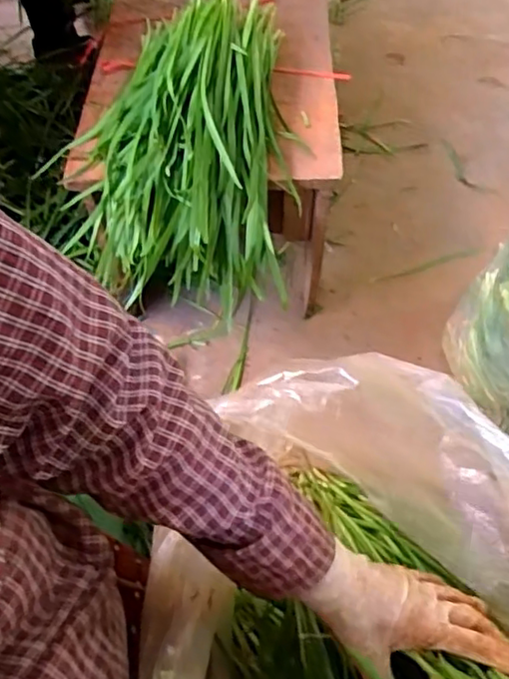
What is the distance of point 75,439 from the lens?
1.278 ft

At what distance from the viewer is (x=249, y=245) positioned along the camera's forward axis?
66.0cm

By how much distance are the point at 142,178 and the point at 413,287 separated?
17.97 inches

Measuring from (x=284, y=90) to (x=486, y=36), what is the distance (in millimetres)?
786

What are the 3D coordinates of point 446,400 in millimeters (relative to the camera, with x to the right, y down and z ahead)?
(173, 55, 553)

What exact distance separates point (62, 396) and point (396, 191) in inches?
32.55

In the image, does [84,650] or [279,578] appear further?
[279,578]

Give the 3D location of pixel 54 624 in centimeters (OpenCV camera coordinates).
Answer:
(-12.3, 17.5, 38.8)

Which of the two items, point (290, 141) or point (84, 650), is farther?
point (290, 141)

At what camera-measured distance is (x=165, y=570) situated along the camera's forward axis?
0.531m

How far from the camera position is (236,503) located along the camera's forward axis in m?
0.435

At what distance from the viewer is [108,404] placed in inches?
15.15

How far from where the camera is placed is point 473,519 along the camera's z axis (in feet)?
1.748

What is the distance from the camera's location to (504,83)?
3.985ft

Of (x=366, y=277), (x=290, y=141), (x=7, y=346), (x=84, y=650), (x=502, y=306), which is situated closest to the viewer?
(x=7, y=346)

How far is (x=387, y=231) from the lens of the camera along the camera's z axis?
99.9 cm

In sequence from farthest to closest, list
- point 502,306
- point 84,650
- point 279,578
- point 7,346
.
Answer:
1. point 502,306
2. point 279,578
3. point 84,650
4. point 7,346

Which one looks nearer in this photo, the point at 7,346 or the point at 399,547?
the point at 7,346

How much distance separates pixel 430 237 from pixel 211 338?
40.4 centimetres

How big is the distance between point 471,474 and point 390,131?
0.783 m

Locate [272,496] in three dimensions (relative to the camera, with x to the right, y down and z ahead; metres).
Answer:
(0.013, 0.112, 0.444)

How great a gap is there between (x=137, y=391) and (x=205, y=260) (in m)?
0.281

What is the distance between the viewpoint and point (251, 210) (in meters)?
0.663
